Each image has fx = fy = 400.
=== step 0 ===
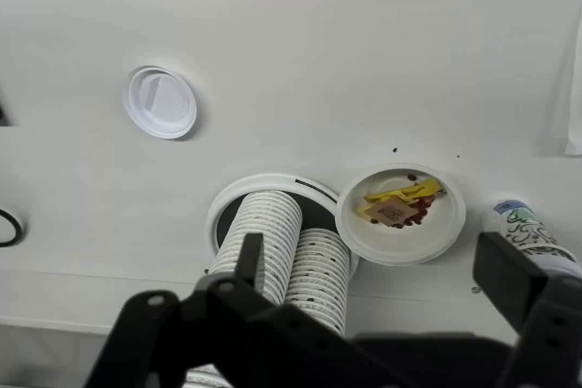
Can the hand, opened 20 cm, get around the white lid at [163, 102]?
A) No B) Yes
B
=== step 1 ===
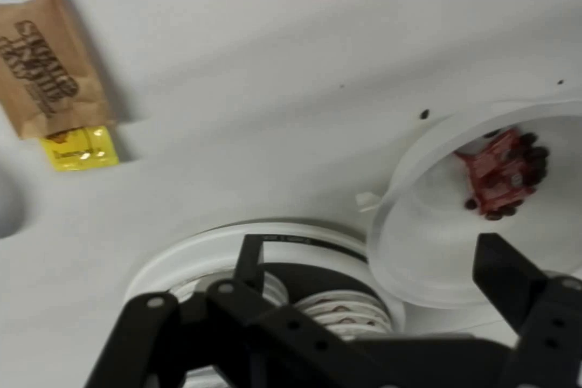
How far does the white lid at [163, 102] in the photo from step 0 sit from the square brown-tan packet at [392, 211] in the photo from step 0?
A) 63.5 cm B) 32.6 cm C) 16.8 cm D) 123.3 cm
B
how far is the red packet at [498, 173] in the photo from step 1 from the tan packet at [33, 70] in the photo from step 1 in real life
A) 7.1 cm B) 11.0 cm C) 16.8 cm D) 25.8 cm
D
